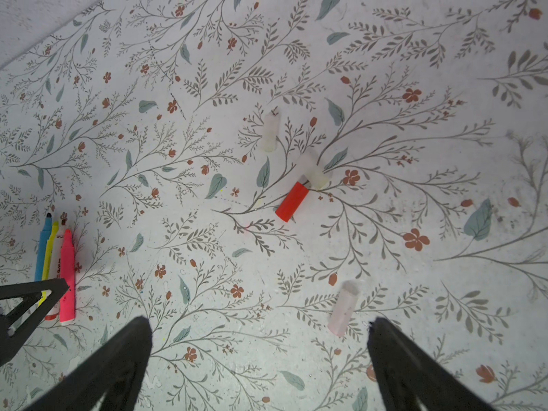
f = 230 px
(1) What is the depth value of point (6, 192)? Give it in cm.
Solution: around 37.9 centimetres
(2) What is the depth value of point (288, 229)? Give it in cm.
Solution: around 24.2 centimetres
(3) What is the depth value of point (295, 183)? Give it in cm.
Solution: around 24.5 centimetres
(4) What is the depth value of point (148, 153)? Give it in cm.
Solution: around 30.1 centimetres
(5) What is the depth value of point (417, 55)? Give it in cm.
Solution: around 22.4 centimetres
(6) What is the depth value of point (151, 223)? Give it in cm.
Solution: around 28.9 centimetres
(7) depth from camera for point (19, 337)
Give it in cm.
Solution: around 21.4 centimetres
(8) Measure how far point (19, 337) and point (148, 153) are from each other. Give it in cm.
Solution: around 22.1 centimetres
